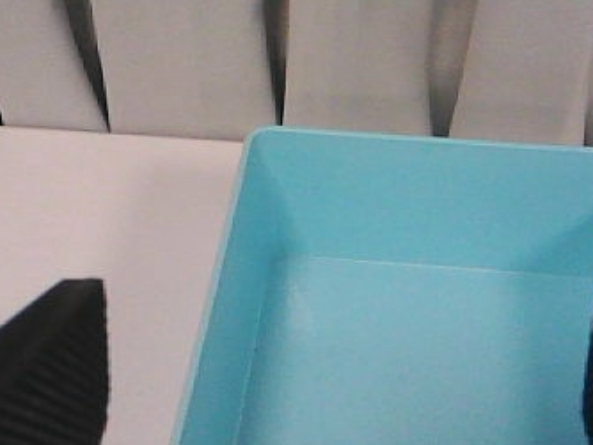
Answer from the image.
> Camera distance of point [71, 215]?
23.4 inches
> How far away from the viewer does point [71, 43] sit?
23.3 inches
> Determine whether point [41, 401] is located at a distance greater than 7 inches from the camera.
no
> what's the real distance point [41, 401] to point [71, 215]
20.2 inches
> Straight-line distance, point [71, 43] to point [100, 300]?
20.1 inches
> What's the additional depth of point [338, 406] compared with point [100, 300]?
14.7 inches
> How far does the camera sit from point [7, 298]?
21.7 inches
